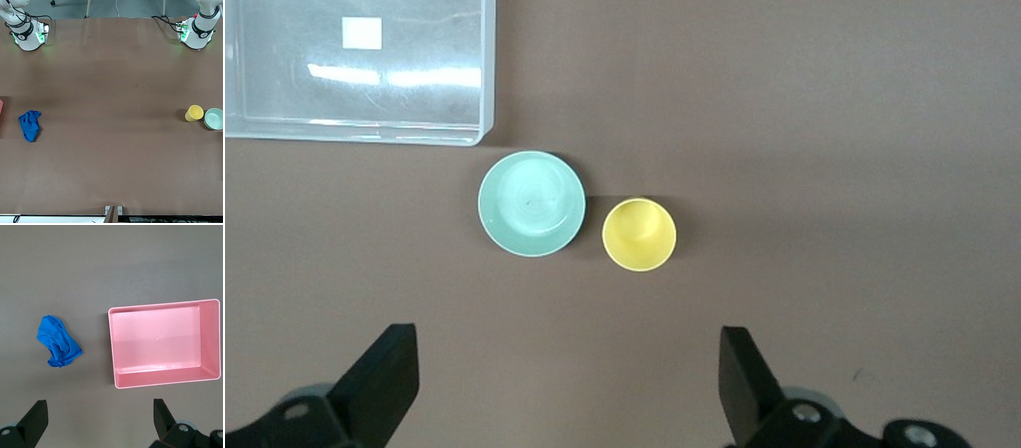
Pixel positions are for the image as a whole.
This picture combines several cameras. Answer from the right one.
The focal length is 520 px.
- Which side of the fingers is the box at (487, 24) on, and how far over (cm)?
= left 10.8
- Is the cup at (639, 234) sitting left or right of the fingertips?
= right
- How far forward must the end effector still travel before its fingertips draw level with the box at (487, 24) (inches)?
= 15.4
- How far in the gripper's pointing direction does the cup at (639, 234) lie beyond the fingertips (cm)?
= 43.3
